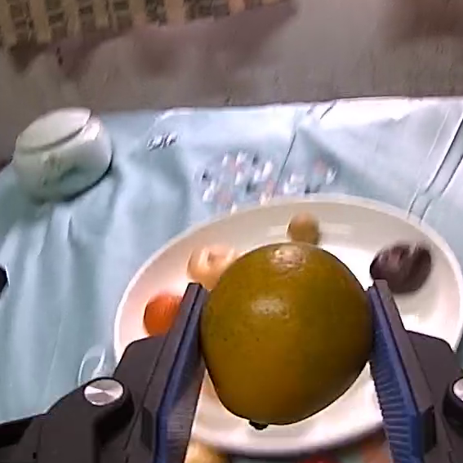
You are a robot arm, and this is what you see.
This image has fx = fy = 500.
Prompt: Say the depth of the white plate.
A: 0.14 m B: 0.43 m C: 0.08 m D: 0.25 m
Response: B

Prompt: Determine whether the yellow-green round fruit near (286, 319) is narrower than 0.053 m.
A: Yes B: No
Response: A

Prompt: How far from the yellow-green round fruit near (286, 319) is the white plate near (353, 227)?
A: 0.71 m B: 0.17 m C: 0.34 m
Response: C

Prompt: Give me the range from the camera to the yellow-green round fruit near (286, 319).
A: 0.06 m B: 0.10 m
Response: B

